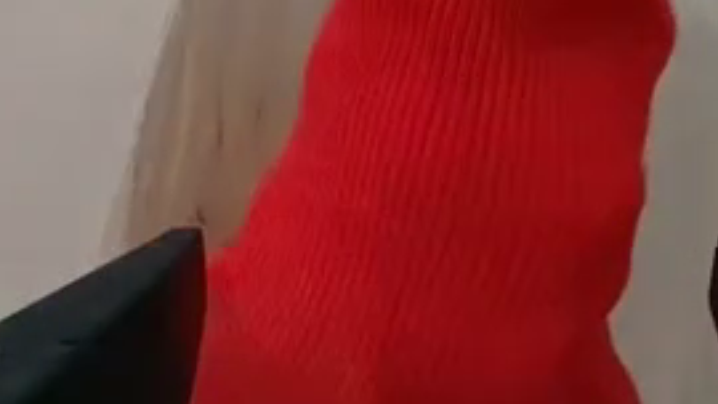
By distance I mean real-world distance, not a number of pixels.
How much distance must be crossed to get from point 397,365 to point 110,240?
3.13 inches

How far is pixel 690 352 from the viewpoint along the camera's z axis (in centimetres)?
19.7

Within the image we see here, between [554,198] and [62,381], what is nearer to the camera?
[62,381]

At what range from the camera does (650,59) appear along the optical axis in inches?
5.43

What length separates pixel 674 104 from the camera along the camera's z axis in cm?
19.2

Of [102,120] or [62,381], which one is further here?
[102,120]

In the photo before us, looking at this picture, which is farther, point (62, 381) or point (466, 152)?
point (466, 152)

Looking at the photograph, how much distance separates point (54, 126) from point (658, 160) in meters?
0.132

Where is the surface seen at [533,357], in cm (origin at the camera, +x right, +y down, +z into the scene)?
(2.6, 2.3, 13.0)

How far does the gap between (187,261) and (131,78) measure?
0.092 metres

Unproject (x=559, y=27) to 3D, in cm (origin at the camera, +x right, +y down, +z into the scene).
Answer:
(3.1, -2.7, 13.0)

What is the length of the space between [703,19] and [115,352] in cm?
15.9

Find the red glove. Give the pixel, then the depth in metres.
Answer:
(456, 208), 0.130 metres

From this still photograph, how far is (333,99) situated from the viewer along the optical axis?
0.455ft

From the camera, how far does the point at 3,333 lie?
80 mm

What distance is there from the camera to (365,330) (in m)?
0.133

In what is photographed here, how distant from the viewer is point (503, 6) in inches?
5.03

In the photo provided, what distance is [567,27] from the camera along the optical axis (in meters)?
0.130
